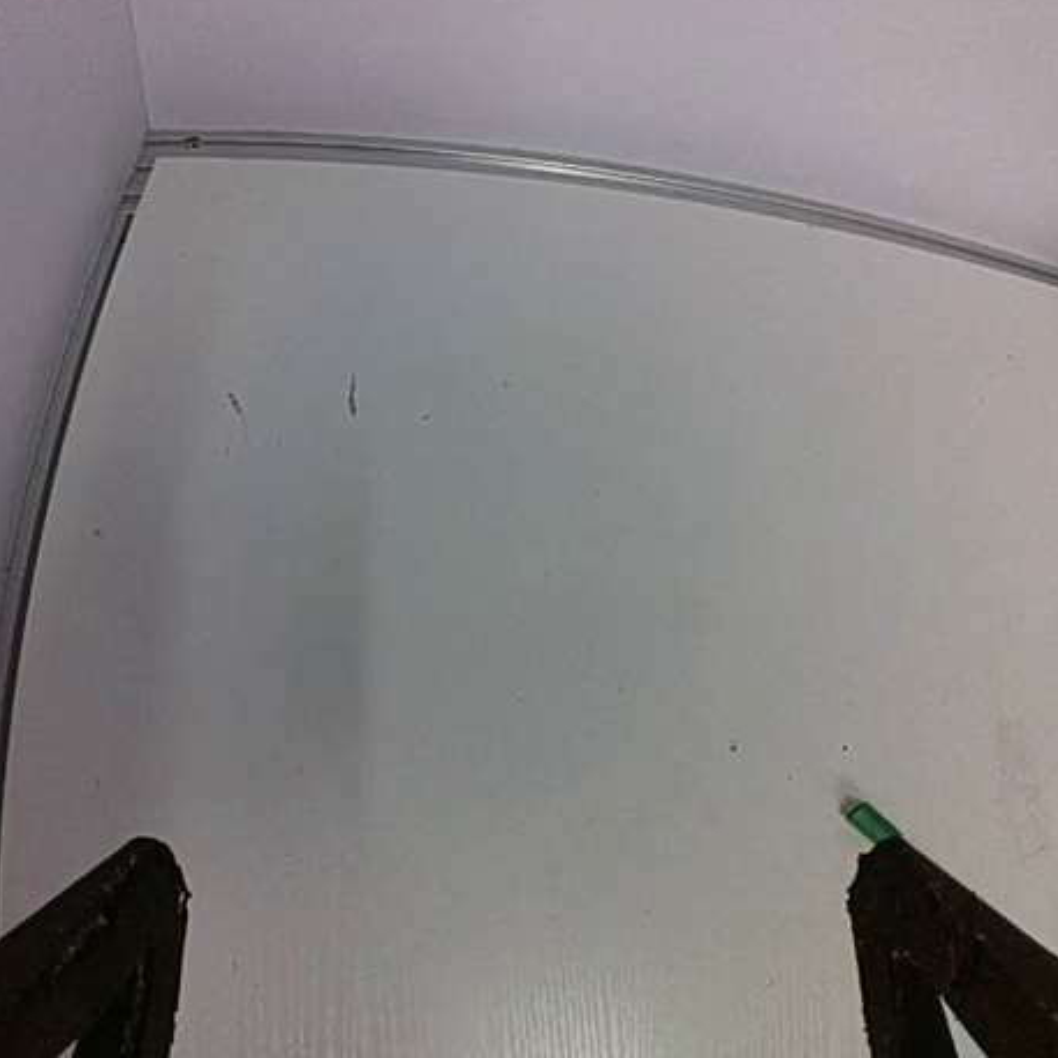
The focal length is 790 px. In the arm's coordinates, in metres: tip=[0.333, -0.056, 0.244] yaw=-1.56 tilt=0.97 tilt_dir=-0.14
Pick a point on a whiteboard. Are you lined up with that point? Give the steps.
Whiteboard: at (526, 538)
Going straight down, the gripper lands at: (405, 886)
Gap right in the image ≈ 0.051 m
Gap up in the image ≈ 0.170 m
Image right, in the arm's axes = (cos(yaw), sin(yaw)) = (cos(-1.56), sin(-1.56)) = (0.011, -1.000)
Image up, in the arm's axes = (-sin(yaw), cos(yaw)) = (1.000, 0.011)
Move = gap right × image right + gap up × image up = 0.051 × (0.011, -1.000) + 0.170 × (1.000, 0.011) = (0.171, -0.049) m
Target = tip + move = (0.333, -0.056) + (0.171, -0.049) = (0.504, -0.105) m
Length of the move = √(0.171² + (-0.049)²) = 0.178 m
Lined up (within 0.02 m)? 0.178 ≥ 0.02, so no
